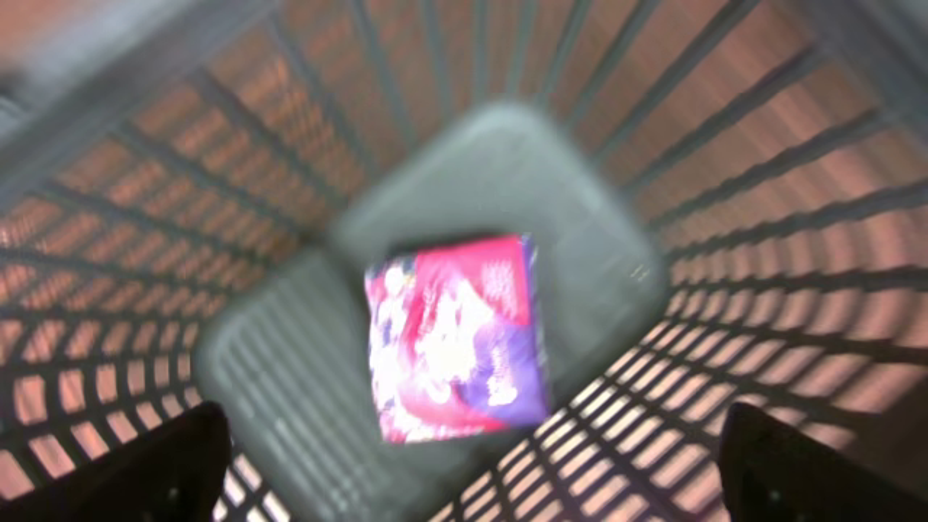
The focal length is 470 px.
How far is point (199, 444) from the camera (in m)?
0.08
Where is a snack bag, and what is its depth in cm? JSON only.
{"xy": [456, 328], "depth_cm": 34.4}
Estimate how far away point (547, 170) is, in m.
0.39
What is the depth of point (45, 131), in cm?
16.5
